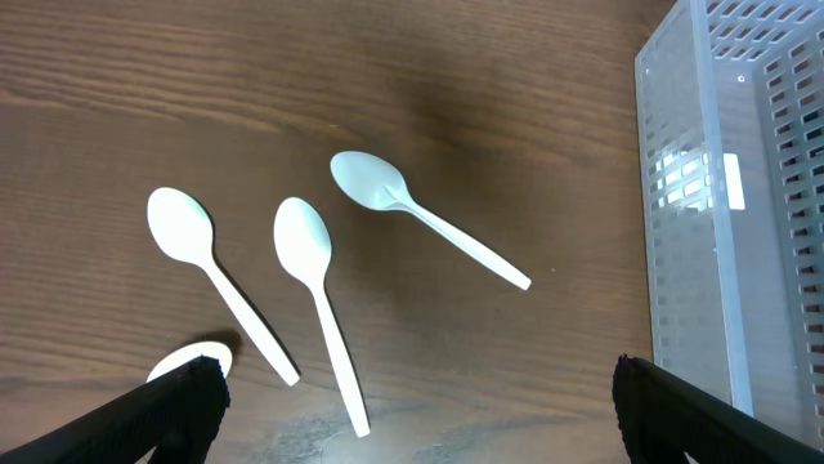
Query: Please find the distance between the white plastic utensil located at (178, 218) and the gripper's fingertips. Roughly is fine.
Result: 260 mm.
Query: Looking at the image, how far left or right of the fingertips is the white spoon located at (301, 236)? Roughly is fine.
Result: 79 mm to the left.
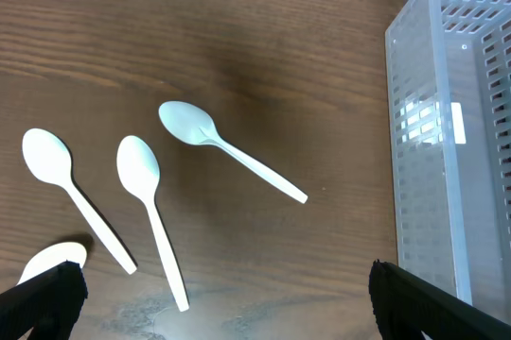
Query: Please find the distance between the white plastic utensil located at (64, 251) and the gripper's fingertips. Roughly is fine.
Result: 224 mm.
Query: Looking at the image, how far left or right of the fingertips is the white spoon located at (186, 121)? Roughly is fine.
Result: 36 mm to the left.
